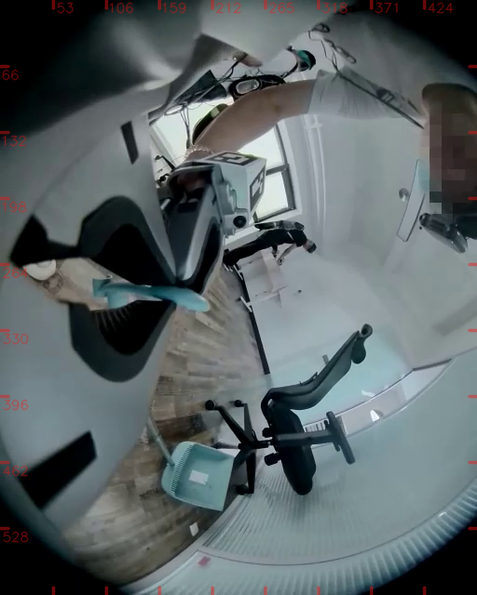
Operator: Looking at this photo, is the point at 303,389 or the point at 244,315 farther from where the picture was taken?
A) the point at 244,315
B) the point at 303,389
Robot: A) the point at 244,315
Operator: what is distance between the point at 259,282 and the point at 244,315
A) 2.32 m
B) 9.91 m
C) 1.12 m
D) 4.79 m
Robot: C) 1.12 m
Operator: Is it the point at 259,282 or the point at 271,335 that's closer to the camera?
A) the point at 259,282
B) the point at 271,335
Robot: B) the point at 271,335
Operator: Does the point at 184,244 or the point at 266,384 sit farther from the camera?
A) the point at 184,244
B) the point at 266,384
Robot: B) the point at 266,384
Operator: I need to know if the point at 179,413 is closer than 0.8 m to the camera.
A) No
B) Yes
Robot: B) Yes
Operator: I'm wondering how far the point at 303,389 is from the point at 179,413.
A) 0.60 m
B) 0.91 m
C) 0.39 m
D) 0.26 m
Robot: A) 0.60 m
